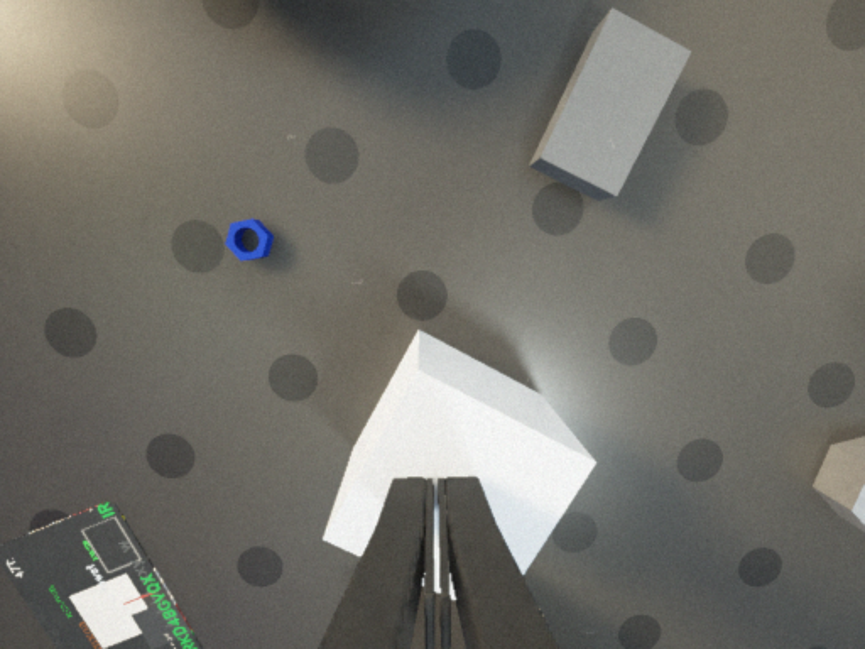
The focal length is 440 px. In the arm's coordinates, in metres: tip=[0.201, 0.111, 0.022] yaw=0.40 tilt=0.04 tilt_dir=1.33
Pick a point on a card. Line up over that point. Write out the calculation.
Card: at (95, 585)
Spot straight below the gripper: (435, 492)
Error right in the picture: about -0.137 m
Error up in the picture: about -0.069 m
Picture right, in the arm's axes = (cos(yaw), sin(yaw)) = (cos(0.40), sin(0.40)) = (0.921, 0.389)
Picture up, in the arm's axes = (-sin(yaw), cos(yaw)) = (-0.389, 0.921)
Move = error right * picture right + error up * picture up = -0.137 * (0.921, 0.389) + (-0.069) * (-0.389, 0.921) = (-0.099, -0.117) m
Target = tip + move = (0.201, 0.111) + (-0.099, -0.117) = (0.102, -0.006) m
Distance to move = sqrt((-0.099)^2 + (-0.117)^2) = 0.153 m
Lined up already (within 0.02 m)? 0.153 >= 0.02, so no
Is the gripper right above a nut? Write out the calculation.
Nut: at (237, 244)
Spot straight below the gripper: (435, 492)
Error right in the picture: about -0.067 m
Error up in the picture: about 0.066 m
Picture right, in the arm's axes = (cos(yaw), sin(yaw)) = (cos(0.40), sin(0.40)) = (0.921, 0.389)
Picture up, in the arm's axes = (-sin(yaw), cos(yaw)) = (-0.389, 0.921)
Move = error right * picture right + error up * picture up = -0.067 * (0.921, 0.389) + 0.066 * (-0.389, 0.921) = (-0.087, 0.035) m
Target = tip + move = (0.201, 0.111) + (-0.087, 0.035) = (0.114, 0.146) m
Distance to move = sqrt((-0.087)^2 + 0.035^2) = 0.094 m
Lined up (within 0.02 m)? 0.094 >= 0.02, so no
